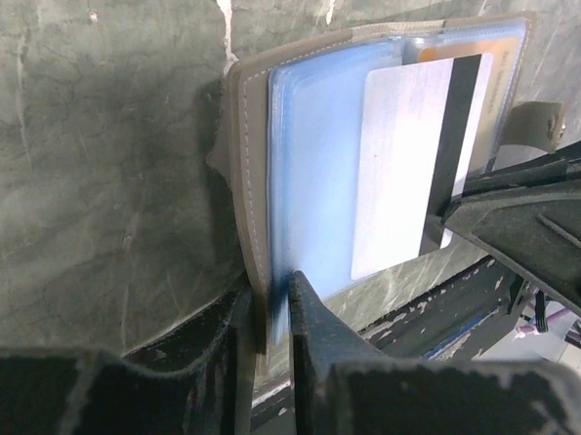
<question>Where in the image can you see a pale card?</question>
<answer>x=406, y=156</answer>
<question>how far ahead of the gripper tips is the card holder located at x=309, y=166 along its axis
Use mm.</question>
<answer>17</answer>
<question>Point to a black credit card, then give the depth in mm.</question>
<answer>black credit card not visible</answer>
